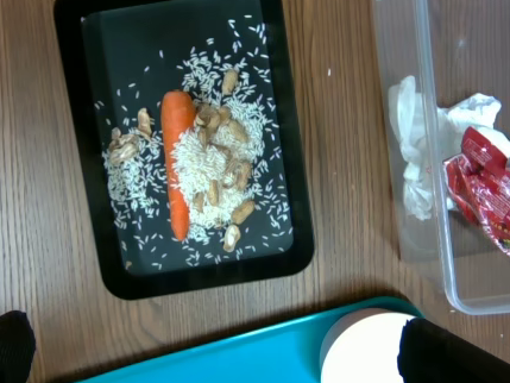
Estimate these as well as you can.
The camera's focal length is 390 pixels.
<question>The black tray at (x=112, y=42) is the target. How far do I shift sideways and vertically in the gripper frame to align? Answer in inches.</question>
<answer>3.8 inches to the left, 1.8 inches up.</answer>
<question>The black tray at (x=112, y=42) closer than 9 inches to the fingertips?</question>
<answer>No.</answer>
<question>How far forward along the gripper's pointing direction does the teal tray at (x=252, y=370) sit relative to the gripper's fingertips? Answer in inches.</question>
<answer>7.7 inches.</answer>
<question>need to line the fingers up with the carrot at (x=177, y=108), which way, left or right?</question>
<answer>Left.</answer>
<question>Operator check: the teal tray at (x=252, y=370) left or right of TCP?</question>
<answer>Right.</answer>
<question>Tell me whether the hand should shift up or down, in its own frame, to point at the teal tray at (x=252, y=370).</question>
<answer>Down.</answer>
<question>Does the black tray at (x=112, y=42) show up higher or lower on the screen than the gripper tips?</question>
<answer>Higher.</answer>
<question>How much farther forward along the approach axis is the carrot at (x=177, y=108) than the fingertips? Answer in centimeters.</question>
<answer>25.8 centimeters.</answer>
